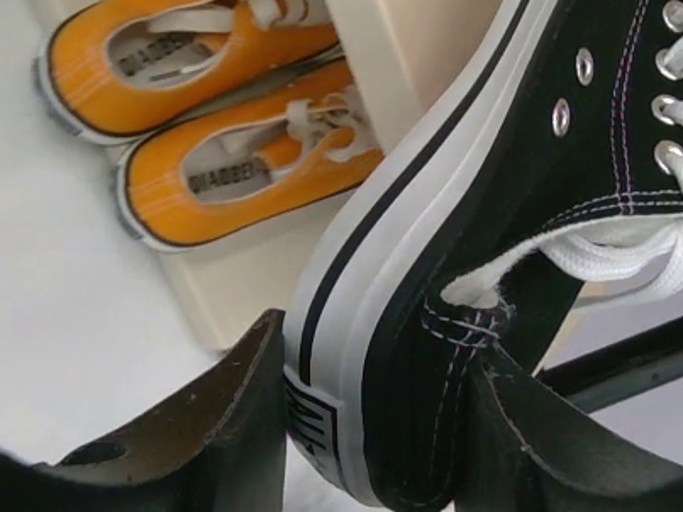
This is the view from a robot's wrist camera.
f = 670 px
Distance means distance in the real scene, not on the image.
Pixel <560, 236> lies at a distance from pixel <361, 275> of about 0.047m.
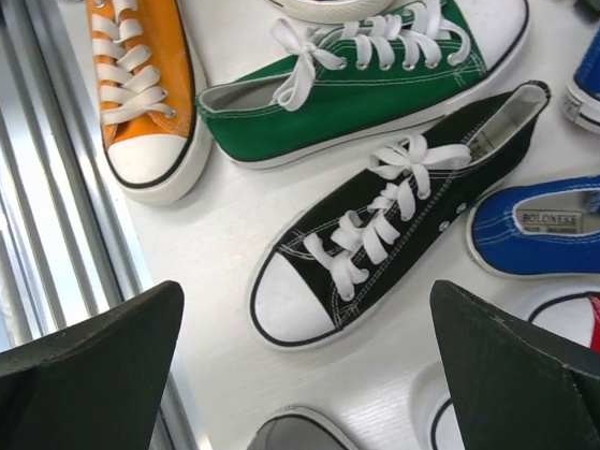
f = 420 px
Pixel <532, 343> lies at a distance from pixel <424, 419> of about 0.214m.
